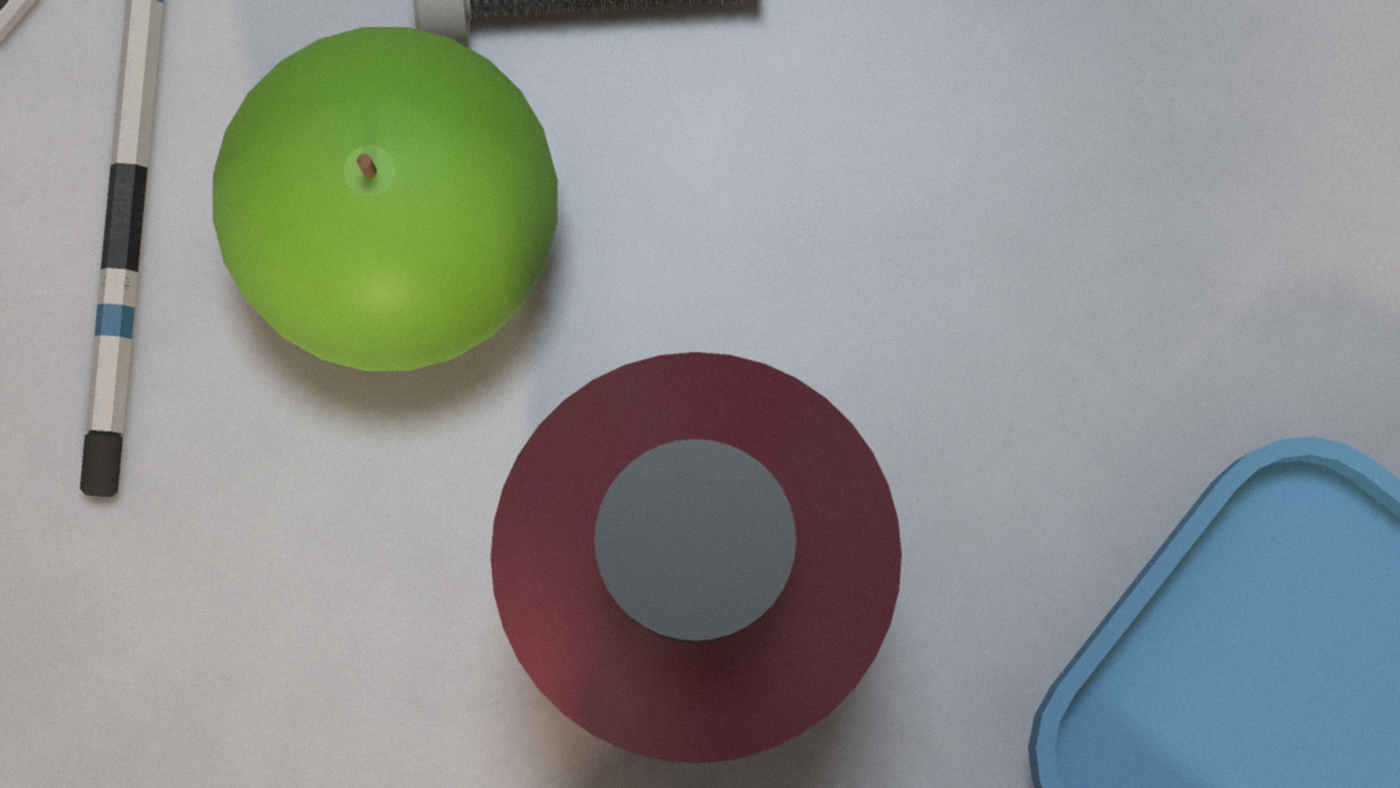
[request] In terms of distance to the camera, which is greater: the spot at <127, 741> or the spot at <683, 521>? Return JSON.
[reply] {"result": "spot at <127, 741>"}
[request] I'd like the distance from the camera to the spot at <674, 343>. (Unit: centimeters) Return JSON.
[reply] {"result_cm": 62.6}
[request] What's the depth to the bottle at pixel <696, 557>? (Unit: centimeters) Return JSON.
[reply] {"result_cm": 48.3}
